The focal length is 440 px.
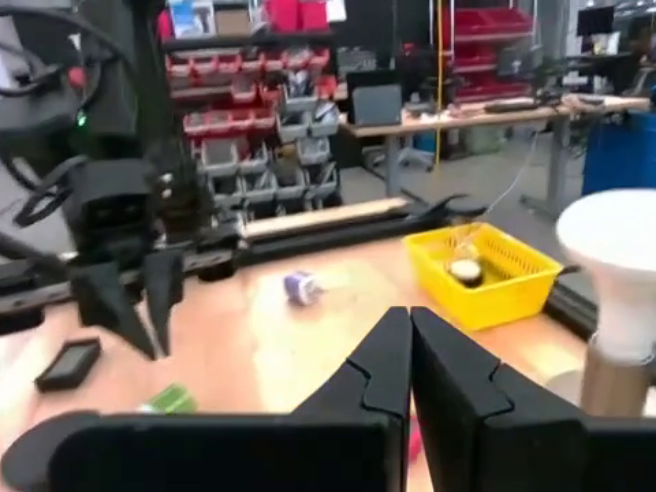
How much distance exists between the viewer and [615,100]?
2.49 meters

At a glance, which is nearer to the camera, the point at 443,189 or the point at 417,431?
the point at 417,431

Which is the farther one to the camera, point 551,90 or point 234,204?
point 551,90

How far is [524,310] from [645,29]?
515.4 centimetres

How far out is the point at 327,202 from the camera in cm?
234.8

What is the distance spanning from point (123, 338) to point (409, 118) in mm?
2140

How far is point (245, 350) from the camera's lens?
45.7cm

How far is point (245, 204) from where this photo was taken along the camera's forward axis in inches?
91.10

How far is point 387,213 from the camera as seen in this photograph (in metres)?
0.75

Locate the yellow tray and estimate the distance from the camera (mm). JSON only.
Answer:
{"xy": [485, 274], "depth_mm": 537}

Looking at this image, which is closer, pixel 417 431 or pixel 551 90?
pixel 417 431

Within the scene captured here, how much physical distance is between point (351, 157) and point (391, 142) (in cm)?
145.7

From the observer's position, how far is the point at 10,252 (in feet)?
1.85

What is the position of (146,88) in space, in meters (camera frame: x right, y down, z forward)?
(-0.214, -0.188, 0.546)

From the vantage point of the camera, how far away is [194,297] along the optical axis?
0.58m

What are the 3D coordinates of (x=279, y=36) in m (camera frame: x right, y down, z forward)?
(-0.213, -0.944, 2.019)

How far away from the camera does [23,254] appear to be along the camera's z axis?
56.8 centimetres

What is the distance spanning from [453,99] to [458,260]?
2.51m
